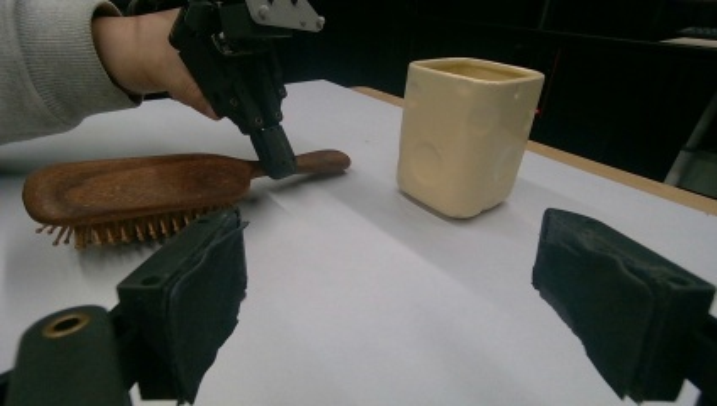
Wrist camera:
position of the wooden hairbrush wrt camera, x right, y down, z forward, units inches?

(-5.7, -0.1, 9.0)

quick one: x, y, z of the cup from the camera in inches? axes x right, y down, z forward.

(2.9, -2.7, 9.5)

